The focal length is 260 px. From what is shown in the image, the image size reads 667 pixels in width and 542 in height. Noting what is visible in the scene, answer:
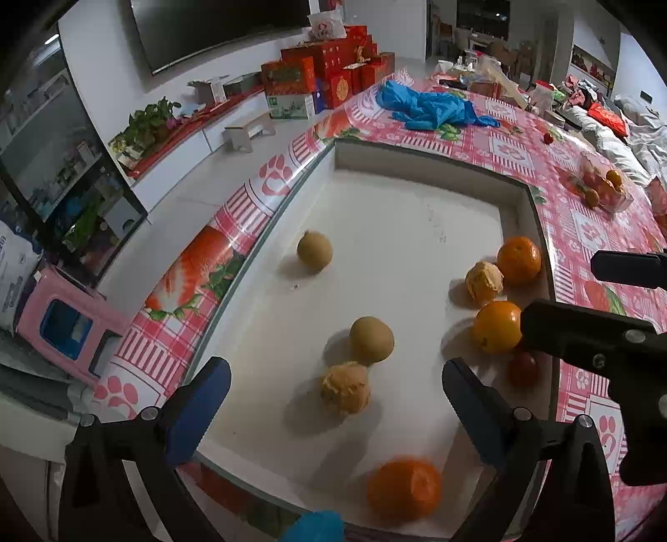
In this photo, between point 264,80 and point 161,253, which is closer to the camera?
point 161,253

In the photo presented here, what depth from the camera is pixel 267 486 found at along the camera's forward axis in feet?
0.365

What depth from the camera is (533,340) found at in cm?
7.4

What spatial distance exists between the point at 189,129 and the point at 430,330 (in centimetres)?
157.5

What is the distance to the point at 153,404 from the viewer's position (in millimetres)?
148

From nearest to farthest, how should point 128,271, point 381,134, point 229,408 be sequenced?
point 229,408 → point 381,134 → point 128,271

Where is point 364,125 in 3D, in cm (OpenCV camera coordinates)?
(4.0, -22.9, 31.6)

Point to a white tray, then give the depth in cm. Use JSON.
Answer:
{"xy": [375, 209], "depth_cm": 22.2}

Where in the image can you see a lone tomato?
(548, 138)

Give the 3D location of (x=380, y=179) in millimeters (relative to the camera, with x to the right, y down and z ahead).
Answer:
(45, -108, 245)

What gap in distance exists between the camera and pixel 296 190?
0.197 m

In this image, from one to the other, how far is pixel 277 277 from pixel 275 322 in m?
0.036

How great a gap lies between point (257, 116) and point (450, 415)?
1.800 metres

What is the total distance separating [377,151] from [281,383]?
0.225 metres

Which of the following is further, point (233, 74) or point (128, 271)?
point (233, 74)

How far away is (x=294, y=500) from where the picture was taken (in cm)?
10.9

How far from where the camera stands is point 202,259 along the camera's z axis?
18.1cm

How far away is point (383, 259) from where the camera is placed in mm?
192

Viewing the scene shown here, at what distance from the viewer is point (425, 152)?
8.54 inches
